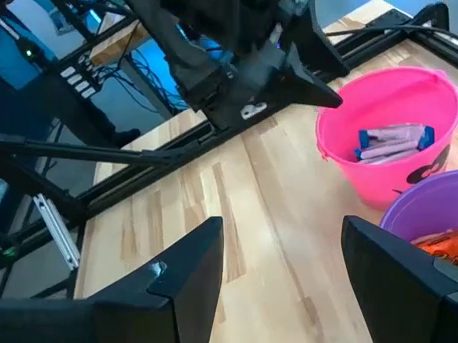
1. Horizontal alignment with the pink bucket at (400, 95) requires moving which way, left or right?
right
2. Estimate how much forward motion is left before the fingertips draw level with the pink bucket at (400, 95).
approximately 0.311 metres
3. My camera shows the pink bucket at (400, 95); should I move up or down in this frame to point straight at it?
up
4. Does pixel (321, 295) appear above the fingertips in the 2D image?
no
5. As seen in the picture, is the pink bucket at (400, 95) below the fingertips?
no
